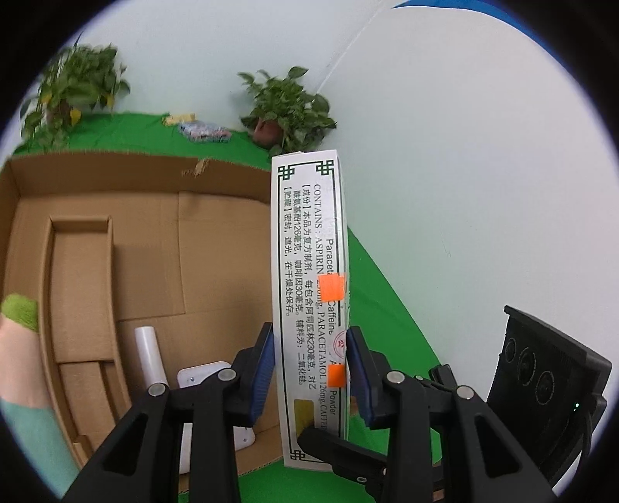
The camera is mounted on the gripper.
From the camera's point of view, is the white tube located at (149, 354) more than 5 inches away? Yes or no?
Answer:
yes
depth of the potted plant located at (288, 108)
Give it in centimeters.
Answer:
70.1 centimeters
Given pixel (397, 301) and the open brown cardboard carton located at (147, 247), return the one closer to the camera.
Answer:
the open brown cardboard carton located at (147, 247)
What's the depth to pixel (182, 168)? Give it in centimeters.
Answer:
22.4 centimeters
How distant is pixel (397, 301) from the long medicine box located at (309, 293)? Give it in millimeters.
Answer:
554 millimeters
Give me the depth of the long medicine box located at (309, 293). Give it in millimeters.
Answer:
109 millimeters
